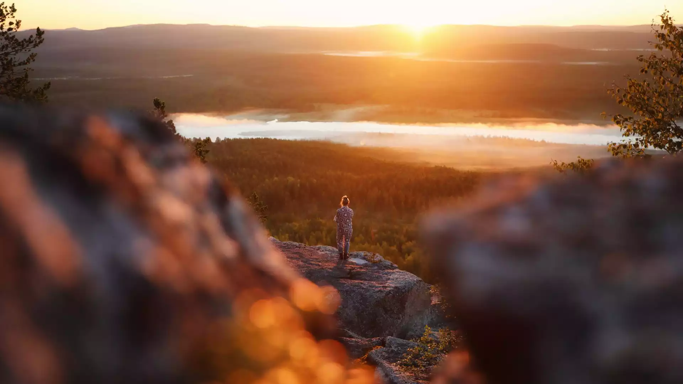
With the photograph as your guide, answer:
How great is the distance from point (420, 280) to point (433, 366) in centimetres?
720

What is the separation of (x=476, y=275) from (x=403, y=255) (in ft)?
132

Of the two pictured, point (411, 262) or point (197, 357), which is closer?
point (197, 357)

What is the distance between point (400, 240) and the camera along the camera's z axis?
153 ft

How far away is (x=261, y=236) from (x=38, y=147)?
0.79m

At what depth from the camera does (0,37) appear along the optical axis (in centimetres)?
1742

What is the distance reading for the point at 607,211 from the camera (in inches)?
47.4

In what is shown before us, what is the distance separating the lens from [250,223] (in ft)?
5.64

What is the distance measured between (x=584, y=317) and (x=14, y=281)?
3.44 ft

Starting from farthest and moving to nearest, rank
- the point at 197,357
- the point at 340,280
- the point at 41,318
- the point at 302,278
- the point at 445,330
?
the point at 340,280 → the point at 445,330 → the point at 302,278 → the point at 197,357 → the point at 41,318

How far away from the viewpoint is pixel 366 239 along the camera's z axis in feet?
158

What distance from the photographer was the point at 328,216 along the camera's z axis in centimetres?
6512

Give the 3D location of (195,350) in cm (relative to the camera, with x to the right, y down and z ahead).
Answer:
(-30, 33, 109)

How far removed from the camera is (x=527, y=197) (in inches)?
51.3

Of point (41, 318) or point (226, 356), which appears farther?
point (226, 356)

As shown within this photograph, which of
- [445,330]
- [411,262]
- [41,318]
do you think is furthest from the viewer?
[411,262]

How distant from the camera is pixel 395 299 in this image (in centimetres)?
1489

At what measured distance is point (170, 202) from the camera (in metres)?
1.33

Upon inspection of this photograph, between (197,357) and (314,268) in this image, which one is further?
(314,268)

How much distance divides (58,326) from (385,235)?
158ft

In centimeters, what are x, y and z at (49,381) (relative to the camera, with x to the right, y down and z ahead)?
(-49, 32, 89)

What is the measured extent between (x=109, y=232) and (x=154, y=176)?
0.33m

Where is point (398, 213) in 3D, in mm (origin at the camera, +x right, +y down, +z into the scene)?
(7571, 2807, 70125)
